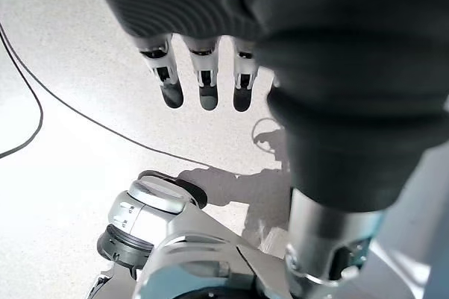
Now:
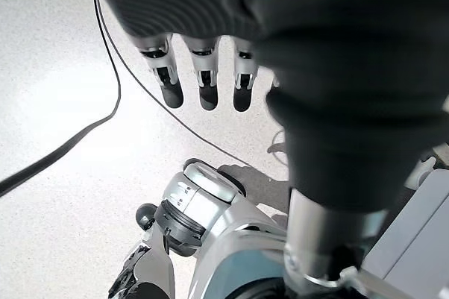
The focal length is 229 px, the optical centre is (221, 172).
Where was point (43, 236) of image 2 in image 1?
[1, 294]
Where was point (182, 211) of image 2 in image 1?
[128, 232]
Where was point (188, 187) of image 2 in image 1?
[131, 206]
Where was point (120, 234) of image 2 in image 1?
[86, 270]
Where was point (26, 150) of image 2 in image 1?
out of view
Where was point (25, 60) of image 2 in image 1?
out of view
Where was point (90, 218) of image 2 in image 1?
[48, 262]
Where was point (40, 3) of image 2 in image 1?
out of view
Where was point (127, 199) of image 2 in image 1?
[84, 232]
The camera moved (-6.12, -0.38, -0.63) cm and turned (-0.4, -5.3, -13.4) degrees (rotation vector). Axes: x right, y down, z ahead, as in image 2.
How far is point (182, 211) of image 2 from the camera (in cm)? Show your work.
In image 1: (128, 232)
Lens distortion: small
Corrected for the turn = (128, 232) rotated by (0.4, 5.3, 13.4) degrees = (141, 208)
Shift in x = 141 - 182 = -41 px
Pixels from centre = 141 - 221 = -80 px
Depth = (focal length · move right - pixels from centre · move ahead) / shift = (229 · (-6.12) - (-80) · (-0.63)) / (-41) = (-1401.48 - 50.4) / (-41) = -1451.88 / (-41) = 35.4 cm
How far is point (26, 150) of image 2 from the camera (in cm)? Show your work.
In image 1: out of view, so can't triangulate
Depth ≈ 59.1 cm
